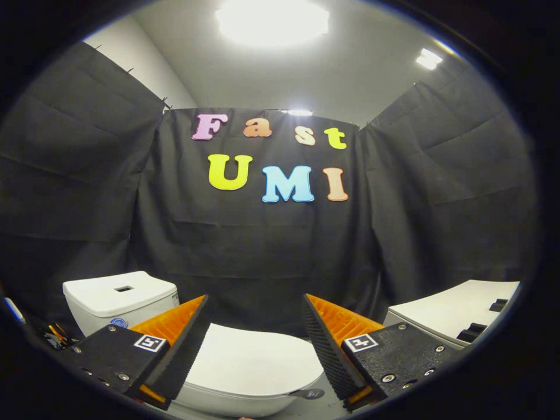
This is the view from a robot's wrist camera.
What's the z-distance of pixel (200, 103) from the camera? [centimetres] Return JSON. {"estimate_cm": 326.4}
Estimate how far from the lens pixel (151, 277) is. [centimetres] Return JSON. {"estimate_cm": 52.0}
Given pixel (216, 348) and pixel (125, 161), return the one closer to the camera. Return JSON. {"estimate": "pixel (216, 348)"}
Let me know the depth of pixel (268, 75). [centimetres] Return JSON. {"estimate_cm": 246.7}
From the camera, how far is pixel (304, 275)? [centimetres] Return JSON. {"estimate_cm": 118.9}
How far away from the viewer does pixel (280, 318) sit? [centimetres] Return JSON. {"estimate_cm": 106.8}
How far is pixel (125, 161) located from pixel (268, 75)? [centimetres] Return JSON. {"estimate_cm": 285.2}
